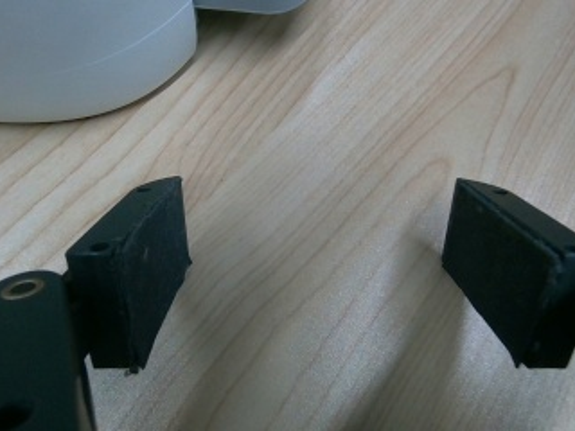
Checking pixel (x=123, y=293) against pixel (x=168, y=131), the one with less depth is pixel (x=123, y=293).
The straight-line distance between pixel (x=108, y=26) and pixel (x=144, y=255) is 2.6 inches.
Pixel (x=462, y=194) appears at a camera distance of 3.3 inches.
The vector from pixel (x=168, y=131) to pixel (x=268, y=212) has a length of 1.7 inches.
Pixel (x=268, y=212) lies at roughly 4.3 inches from the camera.
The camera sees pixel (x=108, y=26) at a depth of 3.9 inches.
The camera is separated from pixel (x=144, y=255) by 2.9 inches.
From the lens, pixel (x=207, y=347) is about 3.7 inches away.
